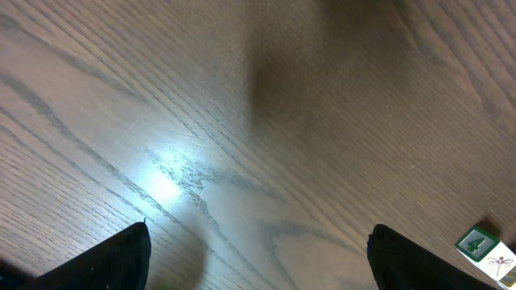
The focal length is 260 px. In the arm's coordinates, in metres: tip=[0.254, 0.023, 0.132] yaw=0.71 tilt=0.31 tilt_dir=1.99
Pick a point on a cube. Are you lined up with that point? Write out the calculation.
Cube: at (480, 246)
Where the gripper would land: (244, 157)
Offset right in the picture ≈ 0.223 m
Offset up in the picture ≈ -0.085 m
Picture right, in the arm's axes = (cos(yaw), sin(yaw)) = (cos(0.71), sin(0.71)) = (0.758, 0.652)
Picture up, in the arm's axes = (-sin(yaw), cos(yaw)) = (-0.652, 0.758)
Move = offset right * picture right + offset up * picture up = 0.223 * (0.758, 0.652) + (-0.085) * (-0.652, 0.758) = (0.224, 0.081) m
Goal = tip + move = (0.254, 0.023) + (0.224, 0.081) = (0.478, 0.104) m
Distance to move = sqrt(0.224^2 + 0.081^2) = 0.238 m
Lined up (within 0.02 m)? 0.238 >= 0.02, so no
